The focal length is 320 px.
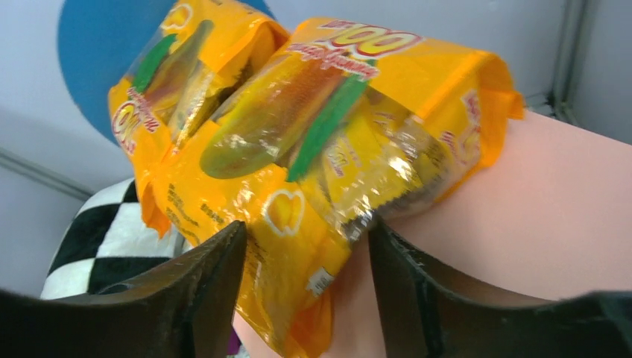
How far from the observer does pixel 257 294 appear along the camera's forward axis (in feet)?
0.451

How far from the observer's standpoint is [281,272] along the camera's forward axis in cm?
13.1

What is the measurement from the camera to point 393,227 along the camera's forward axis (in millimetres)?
172

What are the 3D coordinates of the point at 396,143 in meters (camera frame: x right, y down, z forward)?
(0.029, -0.014, 0.118)

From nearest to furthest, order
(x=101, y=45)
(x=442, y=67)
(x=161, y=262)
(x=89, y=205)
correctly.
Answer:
(x=442, y=67)
(x=101, y=45)
(x=161, y=262)
(x=89, y=205)

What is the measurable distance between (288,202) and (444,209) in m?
0.084

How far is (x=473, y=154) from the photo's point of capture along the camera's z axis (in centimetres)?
13.9

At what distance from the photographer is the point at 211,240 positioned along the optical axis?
112 millimetres

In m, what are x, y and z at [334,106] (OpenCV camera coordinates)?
(0.007, -0.031, 0.135)

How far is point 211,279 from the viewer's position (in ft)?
0.304

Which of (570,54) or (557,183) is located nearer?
(557,183)

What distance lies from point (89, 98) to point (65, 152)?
2.264 feet

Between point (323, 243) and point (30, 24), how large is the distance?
2.213ft

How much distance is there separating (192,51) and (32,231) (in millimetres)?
913

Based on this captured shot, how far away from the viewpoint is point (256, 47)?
0.630 ft

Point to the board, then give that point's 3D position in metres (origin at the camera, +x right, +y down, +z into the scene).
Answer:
(551, 209), at (0.106, 0.013, 0.144)

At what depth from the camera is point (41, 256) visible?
822mm

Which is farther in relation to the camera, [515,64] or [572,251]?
[515,64]
